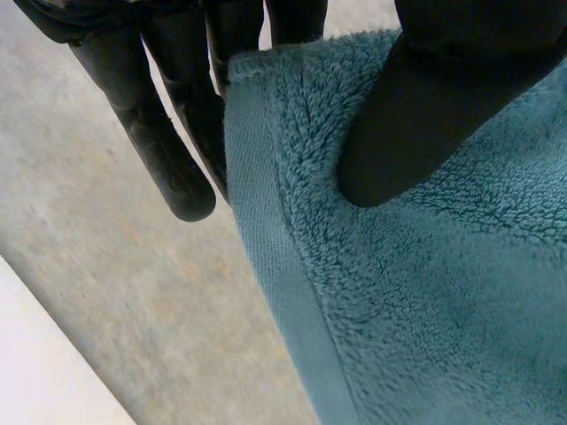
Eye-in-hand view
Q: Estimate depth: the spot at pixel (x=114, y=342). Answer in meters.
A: 0.692 meters.
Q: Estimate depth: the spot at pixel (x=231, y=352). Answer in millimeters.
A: 701 millimeters.
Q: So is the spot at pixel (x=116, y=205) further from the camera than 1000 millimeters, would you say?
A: No.
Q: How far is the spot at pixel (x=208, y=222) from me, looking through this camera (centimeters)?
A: 72.9 centimeters.
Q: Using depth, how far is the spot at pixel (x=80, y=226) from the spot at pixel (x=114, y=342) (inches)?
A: 9.7 inches.
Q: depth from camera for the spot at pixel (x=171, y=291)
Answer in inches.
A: 27.9 inches.
